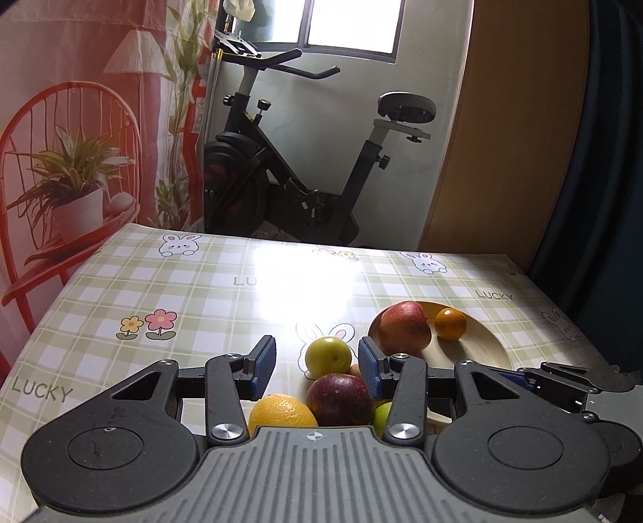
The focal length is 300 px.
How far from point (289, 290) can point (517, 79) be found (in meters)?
0.690

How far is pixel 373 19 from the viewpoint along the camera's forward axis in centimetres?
107.3

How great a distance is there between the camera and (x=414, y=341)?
0.316 metres

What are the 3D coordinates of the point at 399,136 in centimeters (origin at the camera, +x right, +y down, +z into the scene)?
(37.5, -60.8, 121.1)

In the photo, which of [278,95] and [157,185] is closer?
[157,185]

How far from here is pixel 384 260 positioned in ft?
1.792

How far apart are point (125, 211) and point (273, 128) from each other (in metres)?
0.957

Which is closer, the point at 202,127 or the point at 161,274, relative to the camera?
the point at 161,274

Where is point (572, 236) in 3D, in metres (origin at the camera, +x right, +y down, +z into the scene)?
(0.612, -0.086, 0.516)

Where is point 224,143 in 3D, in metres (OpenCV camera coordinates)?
(-0.389, -0.545, 1.155)

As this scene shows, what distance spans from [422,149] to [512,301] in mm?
953

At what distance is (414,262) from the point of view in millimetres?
559

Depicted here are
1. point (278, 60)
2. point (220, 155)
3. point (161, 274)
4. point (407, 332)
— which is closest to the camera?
point (407, 332)

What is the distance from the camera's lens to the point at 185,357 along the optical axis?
0.978 feet

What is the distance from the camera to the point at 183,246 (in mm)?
488

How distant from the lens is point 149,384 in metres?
0.082

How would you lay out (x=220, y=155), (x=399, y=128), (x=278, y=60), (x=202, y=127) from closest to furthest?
(x=278, y=60)
(x=399, y=128)
(x=202, y=127)
(x=220, y=155)

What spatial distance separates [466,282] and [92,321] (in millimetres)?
612

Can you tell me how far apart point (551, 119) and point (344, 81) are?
92.6 centimetres

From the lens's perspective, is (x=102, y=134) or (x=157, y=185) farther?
(x=157, y=185)

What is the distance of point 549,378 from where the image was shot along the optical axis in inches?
6.05

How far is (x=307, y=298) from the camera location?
0.420 meters

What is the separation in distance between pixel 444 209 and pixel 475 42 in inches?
17.26
